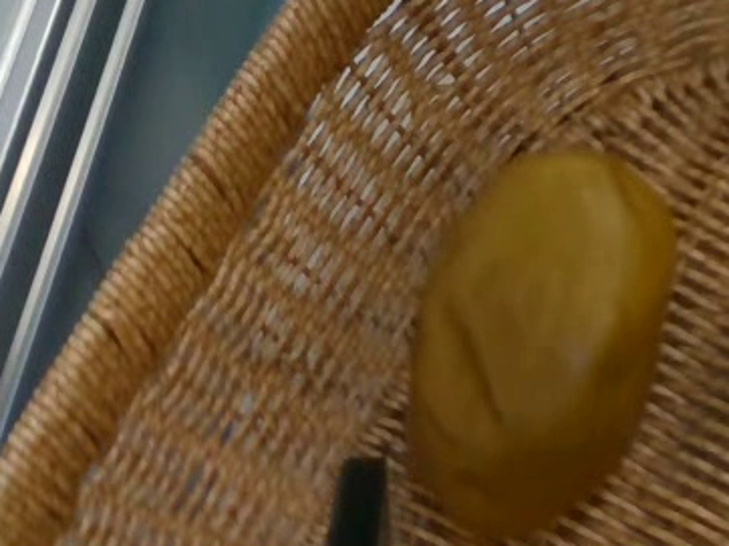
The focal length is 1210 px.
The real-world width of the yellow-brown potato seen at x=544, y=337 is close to 2 in.
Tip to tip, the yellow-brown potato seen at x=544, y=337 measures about 4 in.
